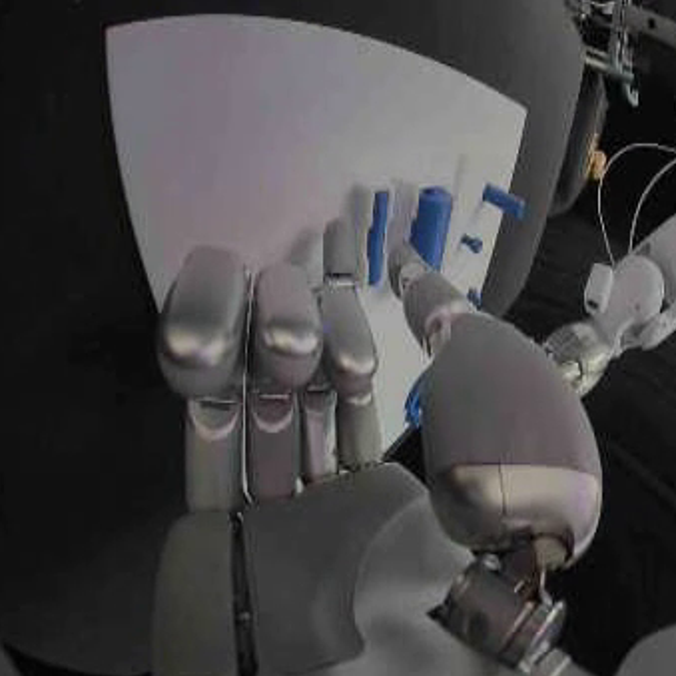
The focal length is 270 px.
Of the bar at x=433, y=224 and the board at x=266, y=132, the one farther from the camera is the bar.
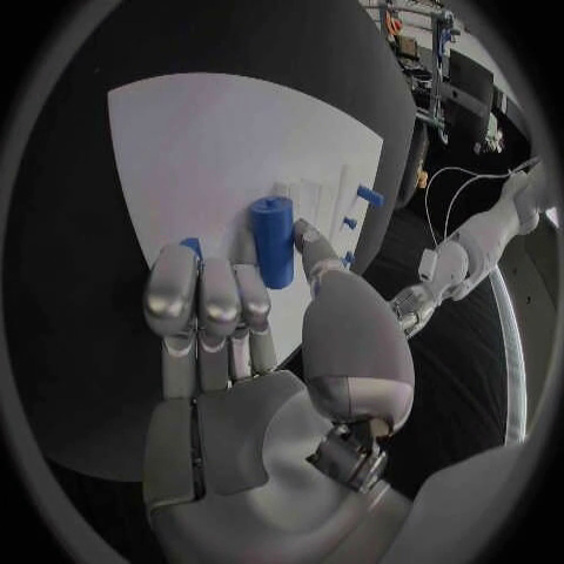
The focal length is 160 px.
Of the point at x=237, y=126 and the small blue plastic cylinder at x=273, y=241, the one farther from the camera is the small blue plastic cylinder at x=273, y=241.
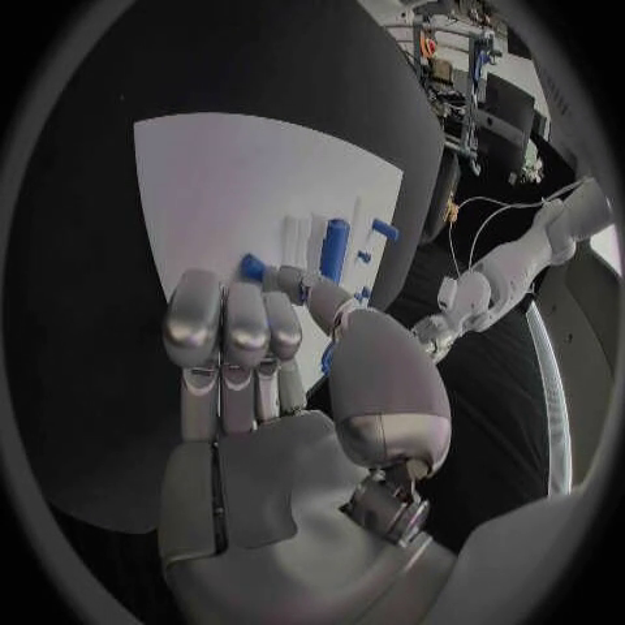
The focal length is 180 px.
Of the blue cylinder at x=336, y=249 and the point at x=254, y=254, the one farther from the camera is the blue cylinder at x=336, y=249.
